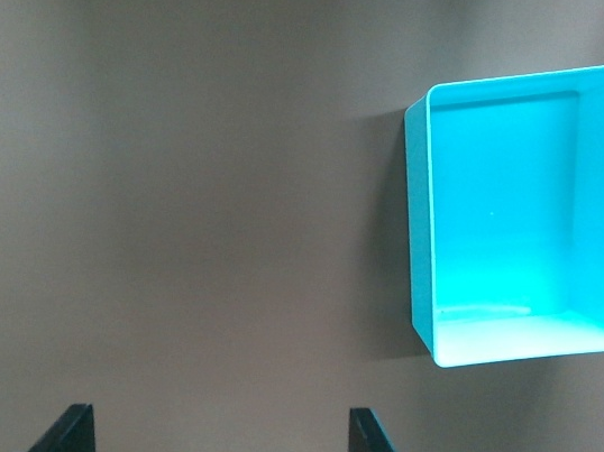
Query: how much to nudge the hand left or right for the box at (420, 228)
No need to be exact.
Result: 22 centimetres right, approximately.
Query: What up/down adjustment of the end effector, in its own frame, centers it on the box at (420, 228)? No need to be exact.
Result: The gripper should go 5 centimetres up.
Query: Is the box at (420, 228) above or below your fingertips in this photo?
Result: In the photo, the box at (420, 228) is above the fingertips.
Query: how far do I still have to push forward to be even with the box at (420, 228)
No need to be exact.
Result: About 37 centimetres, forward only.
